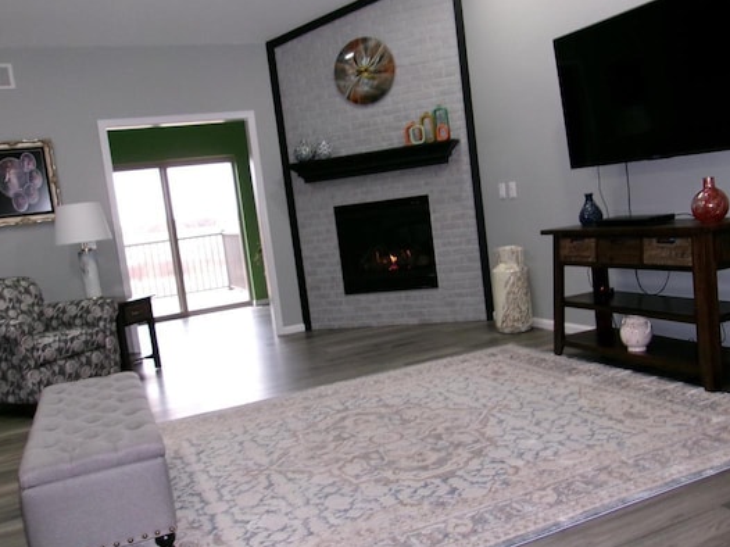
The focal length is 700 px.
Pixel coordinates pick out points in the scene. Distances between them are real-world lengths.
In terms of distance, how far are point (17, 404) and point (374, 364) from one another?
96.5 inches

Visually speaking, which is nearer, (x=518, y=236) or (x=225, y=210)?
(x=518, y=236)

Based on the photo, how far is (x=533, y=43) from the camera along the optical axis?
15.9 ft

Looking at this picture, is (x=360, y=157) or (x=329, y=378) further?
(x=360, y=157)

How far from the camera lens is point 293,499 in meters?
2.68

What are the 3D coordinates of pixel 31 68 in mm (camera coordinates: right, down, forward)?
(-2760, -1692, 5875)

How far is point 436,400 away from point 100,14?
3.85 meters

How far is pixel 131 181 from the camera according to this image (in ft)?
29.5

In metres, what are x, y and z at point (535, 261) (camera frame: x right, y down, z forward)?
(1.29, -0.09, 5.27)

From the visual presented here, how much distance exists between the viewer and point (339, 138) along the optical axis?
6363mm

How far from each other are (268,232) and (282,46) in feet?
5.67

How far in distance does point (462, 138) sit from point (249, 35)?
2.21 m

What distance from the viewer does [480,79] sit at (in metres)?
5.47

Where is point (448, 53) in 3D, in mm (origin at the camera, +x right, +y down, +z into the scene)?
(679, -1776, 5678)

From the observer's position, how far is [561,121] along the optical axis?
15.4 feet

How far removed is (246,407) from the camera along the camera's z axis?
407 cm

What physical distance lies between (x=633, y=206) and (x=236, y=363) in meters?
3.14

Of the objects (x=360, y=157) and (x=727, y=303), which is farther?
(x=360, y=157)

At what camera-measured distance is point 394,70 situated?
235 inches

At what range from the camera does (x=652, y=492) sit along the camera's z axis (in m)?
2.36

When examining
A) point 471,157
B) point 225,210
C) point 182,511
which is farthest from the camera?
point 225,210

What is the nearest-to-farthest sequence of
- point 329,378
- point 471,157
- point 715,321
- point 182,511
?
1. point 182,511
2. point 715,321
3. point 329,378
4. point 471,157

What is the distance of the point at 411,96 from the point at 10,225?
3481mm
